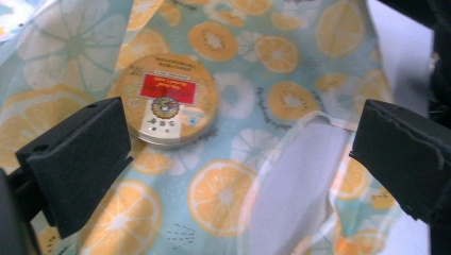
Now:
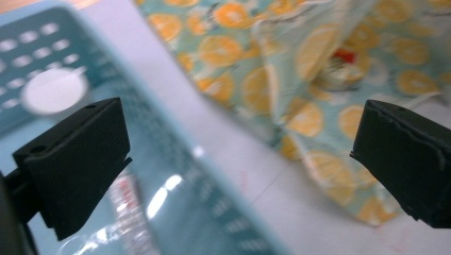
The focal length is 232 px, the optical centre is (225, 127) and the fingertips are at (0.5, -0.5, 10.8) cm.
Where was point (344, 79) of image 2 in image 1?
[178, 136]
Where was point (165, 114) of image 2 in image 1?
out of view
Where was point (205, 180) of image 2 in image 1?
out of view
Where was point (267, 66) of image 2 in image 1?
out of view
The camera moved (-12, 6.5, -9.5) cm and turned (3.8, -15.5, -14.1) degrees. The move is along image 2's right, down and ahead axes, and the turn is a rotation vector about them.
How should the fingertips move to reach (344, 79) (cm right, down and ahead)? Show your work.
In image 1: (178, 136)
Lens distortion: small
With the camera's turn undone = (178, 136) rotated by (-3.8, 15.5, 14.1) degrees = (238, 147)
Disparity in x = 238 - 344 = -106 px
Pixels from centre = 238 - 225 = 13 px
Depth = (focal length * move right - pixels from centre * move ahead) / disparity = (232 * (-12) - 13 * (-9.5)) / (-106) = (-2784 - (-123.5)) / (-106) = -2660.5 / (-106) = 25.1 cm
Right of the camera ~ 13.0 cm
Down from the camera ~ -5.3 cm
Offset = (right, down, depth) - fingertips = (13.0, -5.3, 25.1) - (0.5, -0.5, 10.8) = (12.5, -4.8, 14.3) cm
Between the fingers? no
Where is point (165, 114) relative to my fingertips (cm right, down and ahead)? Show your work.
In image 1: out of view, so can't triangulate
Depth ~ 14.0 cm
Right of the camera = (x - centre x) * depth / focal length = (165 - 225) * 14.0 / 232 = -3.6 cm
Down from the camera = (y - centre y) * depth / focal length = (114 - 127) * 14.0 / 232 = -0.8 cm
Offset = (right, down, depth) - fingertips = (-3.6, -0.8, 14.0) - (0.5, -0.5, 10.8) = (-4.1, -0.3, 3.2) cm
Between the fingers? no
